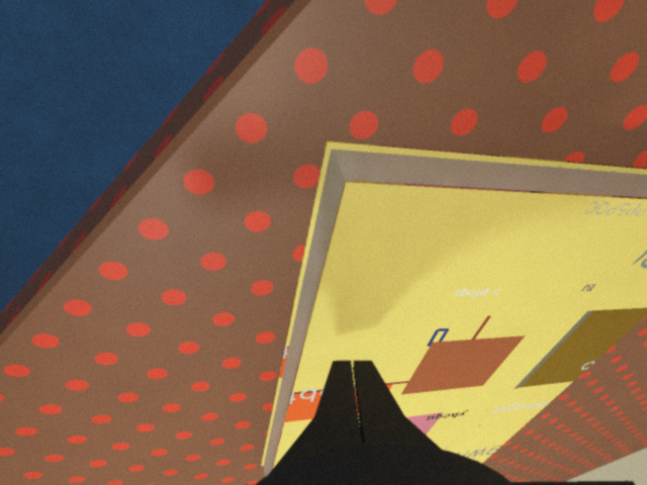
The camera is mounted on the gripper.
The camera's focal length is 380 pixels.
(1) Of point (289, 377) and point (215, 251), which lies nearer to the camera?
Solution: point (215, 251)
(2) In three-dimensional space, how far apart are the book at (461, 286) and point (53, 405)? Answer in millimetres. Just the number.
Solution: 169
(3) Of point (53, 405) and the book at (461, 286), which is a longer way from the camera?
Solution: point (53, 405)
(4) How far away does point (108, 278) sit from the point where this was shot? Answer in millimetres. Just the number.
Solution: 118
(5) what depth is point (611, 215) at
Answer in millimetres. Just the number.
Solution: 114
(6) What's the distance between point (215, 251) and point (529, 149)? Answer in millimetres. Just the number.
Solution: 104
(7) Work out how far point (289, 377) is from point (611, 215). Answer in millimetres. Just the number.
Solution: 128
(8) Tell me which of point (51, 220) and point (529, 149) sits nearer to the lens.
Solution: point (529, 149)
